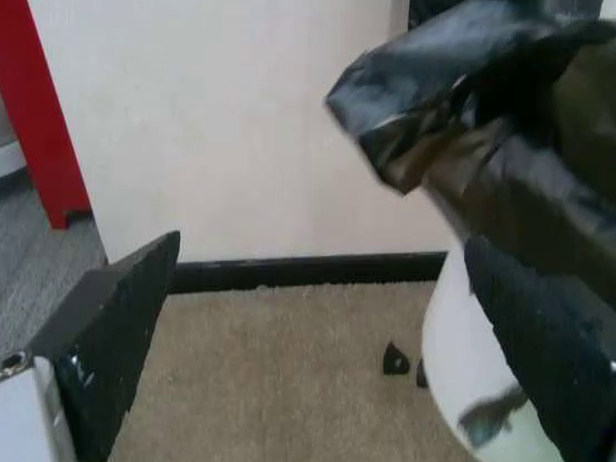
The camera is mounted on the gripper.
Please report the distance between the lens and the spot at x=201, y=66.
Its depth is about 485 millimetres.

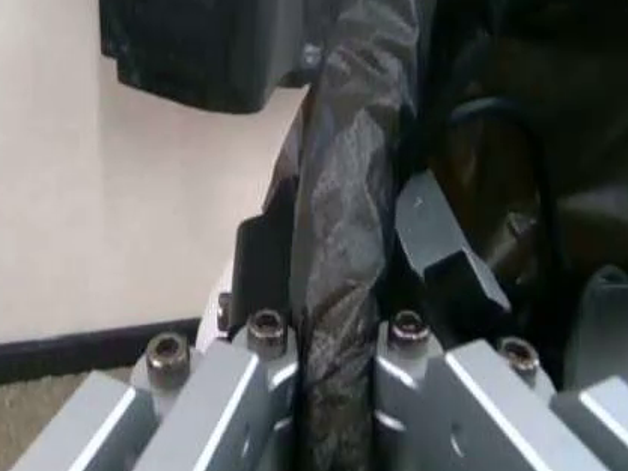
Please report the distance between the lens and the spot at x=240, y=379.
Its depth is about 77 millimetres.

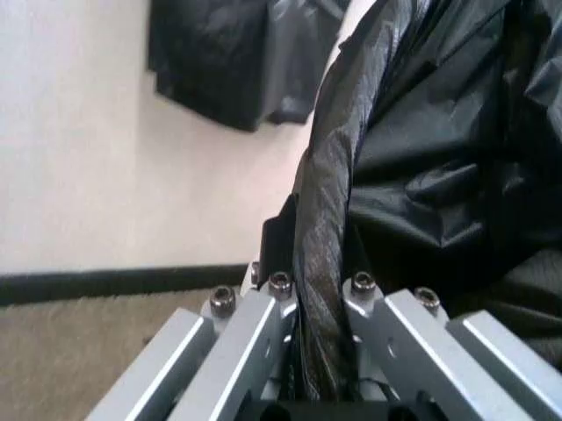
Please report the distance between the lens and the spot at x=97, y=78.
Its depth is about 351 millimetres.

